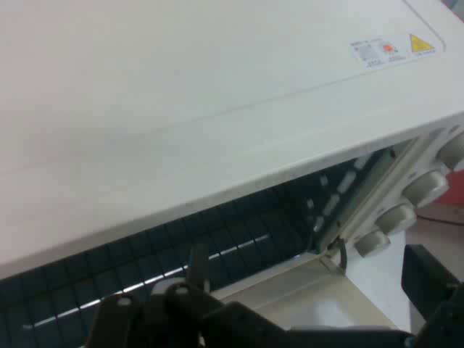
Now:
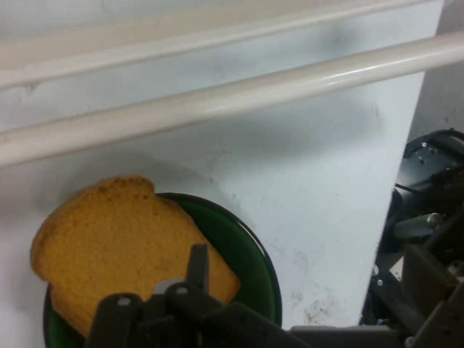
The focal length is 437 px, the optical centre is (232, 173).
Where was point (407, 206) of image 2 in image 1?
out of view
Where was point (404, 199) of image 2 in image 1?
out of view
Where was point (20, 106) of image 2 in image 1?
out of view
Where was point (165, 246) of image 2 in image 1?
out of view
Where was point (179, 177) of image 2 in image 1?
out of view
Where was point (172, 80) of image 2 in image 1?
out of view
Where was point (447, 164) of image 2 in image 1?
out of view
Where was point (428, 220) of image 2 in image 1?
out of view
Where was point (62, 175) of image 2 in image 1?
out of view
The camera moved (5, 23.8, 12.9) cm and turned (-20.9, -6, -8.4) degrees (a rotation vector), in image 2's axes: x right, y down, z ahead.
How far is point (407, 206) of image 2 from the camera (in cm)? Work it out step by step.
In image 1: out of view, so can't triangulate
Depth by eye ≈ 73.7 cm
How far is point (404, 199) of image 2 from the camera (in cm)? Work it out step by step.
In image 1: out of view, so can't triangulate
Depth by eye ≈ 74.0 cm
